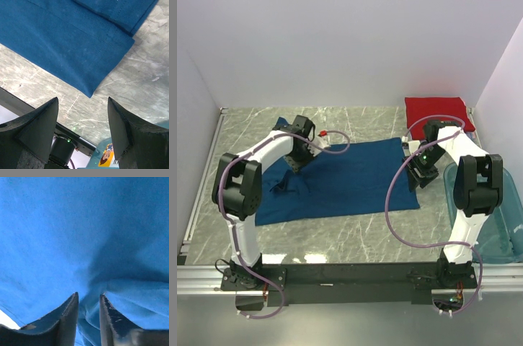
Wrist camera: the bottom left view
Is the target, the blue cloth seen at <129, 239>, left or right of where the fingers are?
right
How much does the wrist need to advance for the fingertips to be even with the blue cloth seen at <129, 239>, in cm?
about 3.8 centimeters
